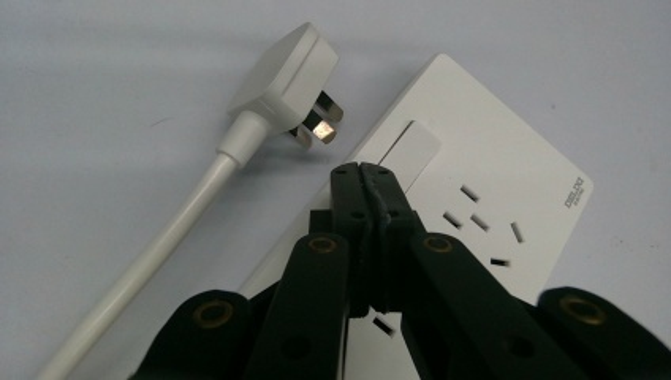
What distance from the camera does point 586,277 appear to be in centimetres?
16.0

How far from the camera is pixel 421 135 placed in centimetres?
12.6

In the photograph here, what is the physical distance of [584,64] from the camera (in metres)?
0.185

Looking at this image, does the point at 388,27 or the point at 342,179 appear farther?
the point at 388,27

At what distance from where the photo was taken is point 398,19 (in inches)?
6.46

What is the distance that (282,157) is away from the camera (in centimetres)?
14.0

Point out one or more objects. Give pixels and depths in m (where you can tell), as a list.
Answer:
- white plastic plug (285,78): 0.107 m
- power strip (489,182): 0.130 m
- thick white cable (149,262)

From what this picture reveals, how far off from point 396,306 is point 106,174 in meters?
0.112

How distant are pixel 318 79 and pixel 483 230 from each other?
0.261 ft

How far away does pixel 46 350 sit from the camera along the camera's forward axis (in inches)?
4.36

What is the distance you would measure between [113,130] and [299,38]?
7.8 centimetres

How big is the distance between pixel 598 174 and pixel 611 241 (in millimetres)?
33

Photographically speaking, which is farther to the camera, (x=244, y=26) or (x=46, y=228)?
(x=244, y=26)

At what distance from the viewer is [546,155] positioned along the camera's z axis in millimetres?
138

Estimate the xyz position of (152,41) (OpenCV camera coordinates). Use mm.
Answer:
(-73, -59, 137)

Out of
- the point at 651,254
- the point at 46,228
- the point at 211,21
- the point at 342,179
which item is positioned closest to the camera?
the point at 342,179

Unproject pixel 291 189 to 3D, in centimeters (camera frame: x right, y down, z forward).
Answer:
(-1.8, 0.0, 13.8)

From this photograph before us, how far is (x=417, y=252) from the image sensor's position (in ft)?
0.237
